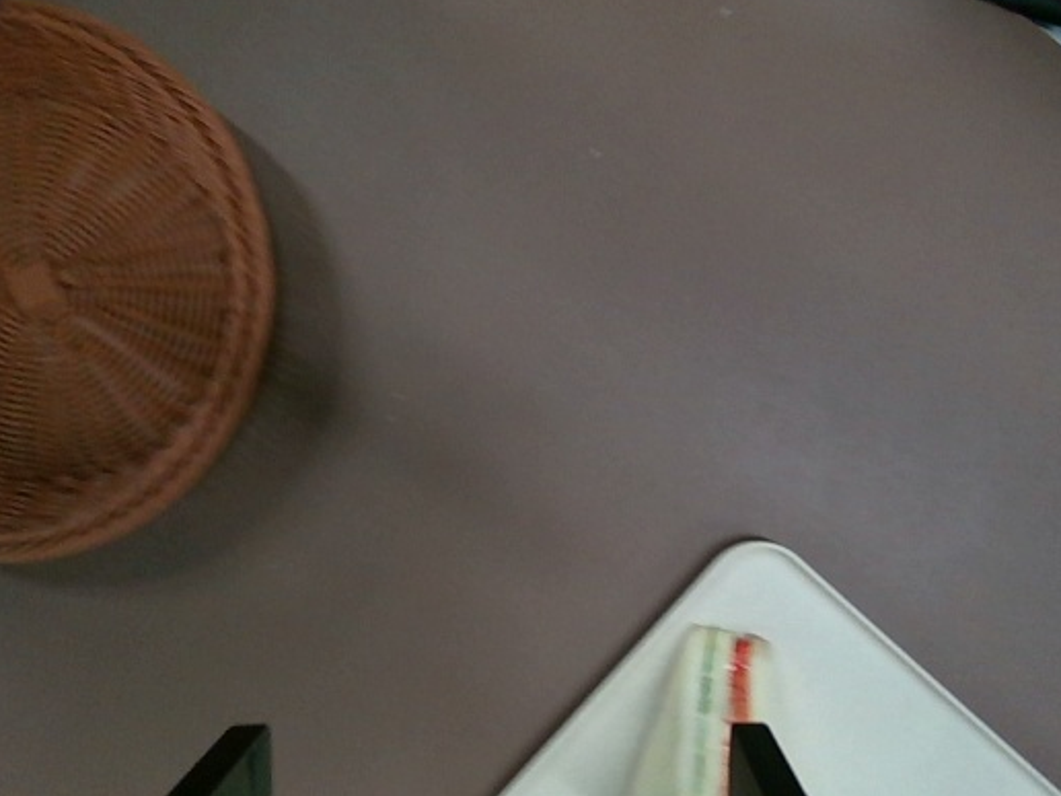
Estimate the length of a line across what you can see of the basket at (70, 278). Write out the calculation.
Real span: about 26.3 cm
Edges: (111, 29), (111, 539)
Apparent span = 539 - 29 = 510 px
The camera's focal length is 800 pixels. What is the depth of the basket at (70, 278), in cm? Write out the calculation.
Distance = focal length * real span / apparent span = 800 * 26.3 / 510 = 41.3 cm
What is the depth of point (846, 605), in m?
0.47
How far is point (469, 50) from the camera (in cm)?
46.3
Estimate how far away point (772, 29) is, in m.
0.47
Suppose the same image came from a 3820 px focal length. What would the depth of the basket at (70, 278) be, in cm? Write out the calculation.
Distance = focal length * real span / apparent span = 3820 * 26.3 / 510 = 197.0 cm
